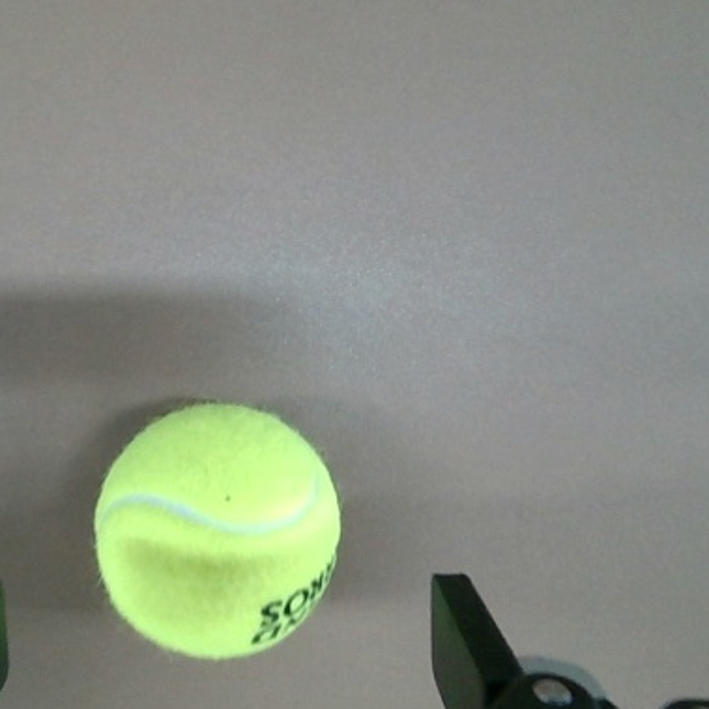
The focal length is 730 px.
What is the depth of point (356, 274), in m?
0.22
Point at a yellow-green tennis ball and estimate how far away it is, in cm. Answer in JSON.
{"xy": [217, 515], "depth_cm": 16.1}
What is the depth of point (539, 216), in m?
0.23
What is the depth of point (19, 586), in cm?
21.6
